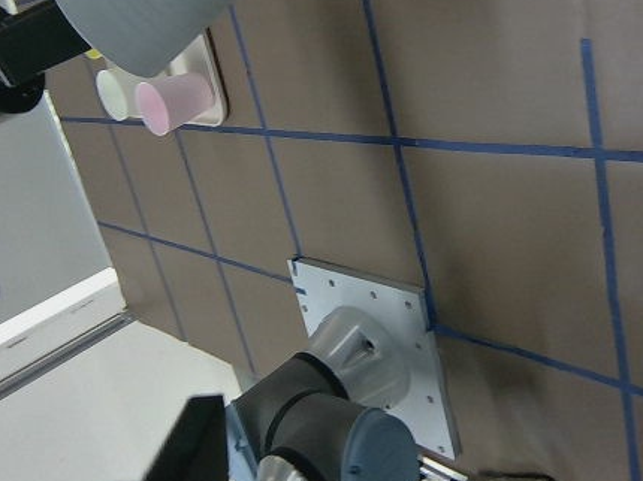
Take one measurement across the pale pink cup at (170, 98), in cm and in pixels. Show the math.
Real span ≈ 10.2 cm
Edges: (140, 114), (209, 80)
Apparent span = √((209 − 140)² + (114 − 80)²) = 77 px
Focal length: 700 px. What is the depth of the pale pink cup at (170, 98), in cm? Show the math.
Distance from the camera = focal length × real span ÷ apparent span = 700 × 10.2 ÷ 77 = 92.7 cm
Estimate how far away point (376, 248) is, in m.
0.87
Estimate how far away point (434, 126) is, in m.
0.72
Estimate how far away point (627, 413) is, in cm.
69.7
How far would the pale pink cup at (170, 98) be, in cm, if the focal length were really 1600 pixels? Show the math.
Distance from the camera = focal length × real span ÷ apparent span = 1600 × 10.2 ÷ 77 = 211.9 cm
